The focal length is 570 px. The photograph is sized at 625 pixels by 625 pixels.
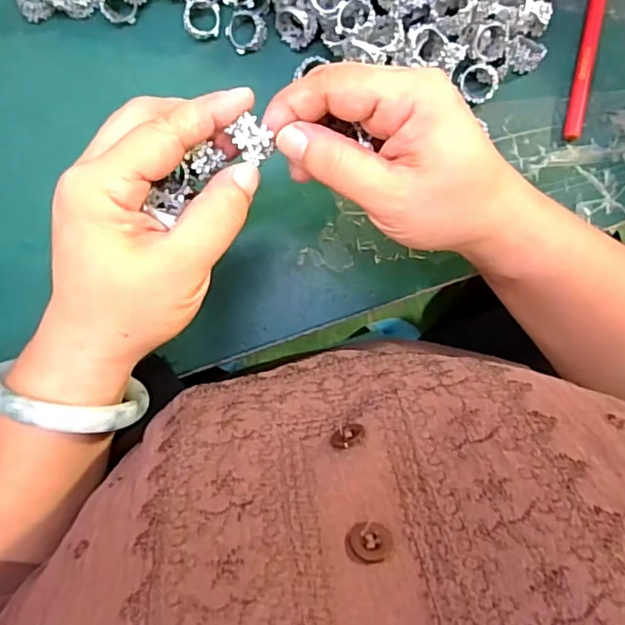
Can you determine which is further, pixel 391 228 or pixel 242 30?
pixel 242 30

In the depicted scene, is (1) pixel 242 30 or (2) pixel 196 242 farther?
(1) pixel 242 30

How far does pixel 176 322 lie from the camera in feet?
0.750

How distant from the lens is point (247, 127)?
0.227m

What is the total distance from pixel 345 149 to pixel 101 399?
14.1 cm

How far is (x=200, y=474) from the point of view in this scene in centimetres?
20.5

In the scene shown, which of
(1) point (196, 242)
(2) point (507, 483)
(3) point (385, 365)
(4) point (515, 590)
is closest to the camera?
(4) point (515, 590)

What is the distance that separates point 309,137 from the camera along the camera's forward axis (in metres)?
0.226

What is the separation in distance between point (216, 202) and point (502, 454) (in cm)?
13.7

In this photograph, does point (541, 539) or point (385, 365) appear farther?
point (385, 365)

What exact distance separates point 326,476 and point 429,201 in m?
0.110

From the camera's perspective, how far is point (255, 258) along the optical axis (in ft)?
1.109

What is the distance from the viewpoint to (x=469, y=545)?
0.578 feet

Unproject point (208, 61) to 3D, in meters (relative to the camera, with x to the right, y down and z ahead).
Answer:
(-0.063, -0.154, 0.337)

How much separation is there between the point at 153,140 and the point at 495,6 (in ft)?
0.719

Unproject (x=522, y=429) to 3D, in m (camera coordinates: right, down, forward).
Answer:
(0.072, 0.039, 0.199)

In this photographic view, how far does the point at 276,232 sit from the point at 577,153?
189 millimetres

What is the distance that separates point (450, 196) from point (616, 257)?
0.092 m

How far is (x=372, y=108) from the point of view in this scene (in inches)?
8.48

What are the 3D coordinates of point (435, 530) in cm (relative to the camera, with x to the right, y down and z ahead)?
(3.8, 6.6, 18.3)

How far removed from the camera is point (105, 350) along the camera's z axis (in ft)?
0.730

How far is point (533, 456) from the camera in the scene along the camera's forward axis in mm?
190

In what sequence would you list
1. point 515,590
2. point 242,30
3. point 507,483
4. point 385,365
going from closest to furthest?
point 515,590
point 507,483
point 385,365
point 242,30
